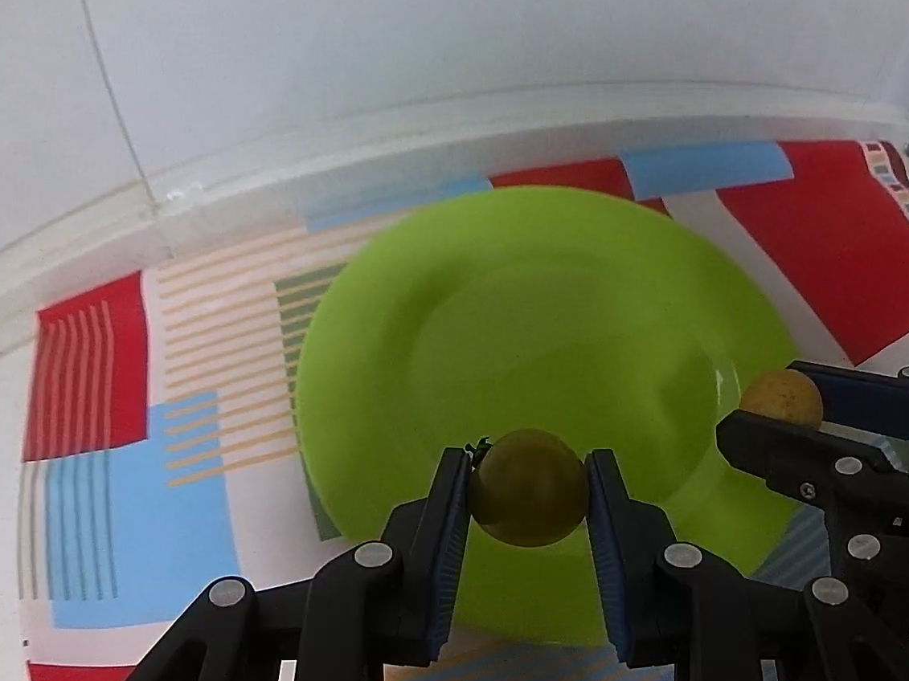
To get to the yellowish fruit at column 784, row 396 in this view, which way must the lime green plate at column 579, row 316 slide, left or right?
Right
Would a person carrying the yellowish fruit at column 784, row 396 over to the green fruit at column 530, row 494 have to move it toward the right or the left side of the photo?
Left
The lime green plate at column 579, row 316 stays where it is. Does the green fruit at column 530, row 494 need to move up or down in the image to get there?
Up
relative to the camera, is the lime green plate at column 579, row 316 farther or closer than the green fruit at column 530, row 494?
Farther
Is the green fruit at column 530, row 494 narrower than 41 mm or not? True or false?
True
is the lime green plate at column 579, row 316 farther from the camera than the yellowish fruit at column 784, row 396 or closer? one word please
Farther
